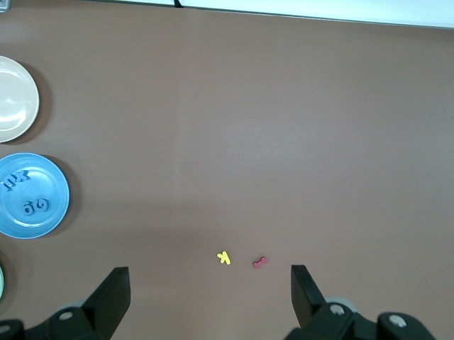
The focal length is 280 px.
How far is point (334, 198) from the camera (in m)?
0.665
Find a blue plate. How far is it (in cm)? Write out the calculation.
Position in the image: (33, 184)
Edges: (34, 154), (34, 237)
Apparent size = 237 − 154 = 83 px
Real size ≈ 19.3 cm
Depth = focal length × real size ÷ apparent size = 280 × 19.3 ÷ 83 = 65.1 cm
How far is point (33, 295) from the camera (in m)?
0.649
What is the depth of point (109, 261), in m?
0.653
